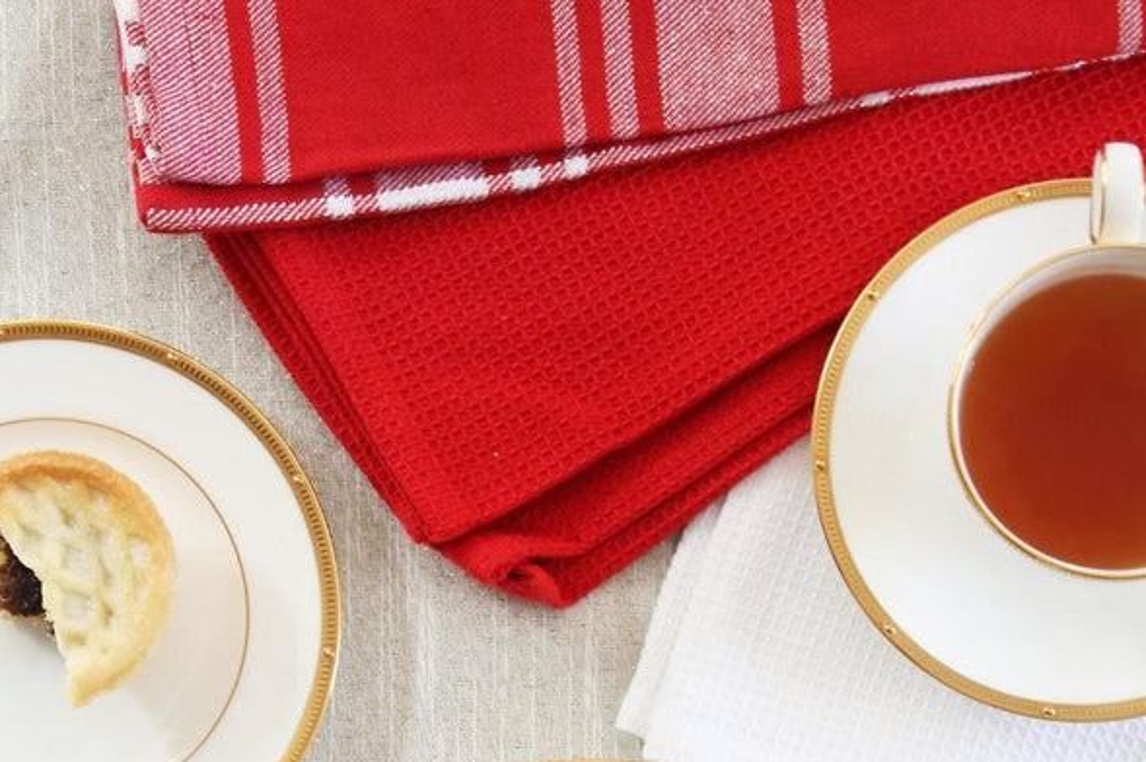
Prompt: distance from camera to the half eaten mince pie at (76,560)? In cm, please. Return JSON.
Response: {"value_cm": 66.0}

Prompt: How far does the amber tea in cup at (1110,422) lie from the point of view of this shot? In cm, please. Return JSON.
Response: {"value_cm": 63.6}

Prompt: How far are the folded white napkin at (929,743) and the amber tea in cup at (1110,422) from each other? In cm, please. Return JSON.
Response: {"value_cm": 10.7}

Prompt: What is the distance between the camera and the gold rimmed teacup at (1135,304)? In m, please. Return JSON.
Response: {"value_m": 0.627}

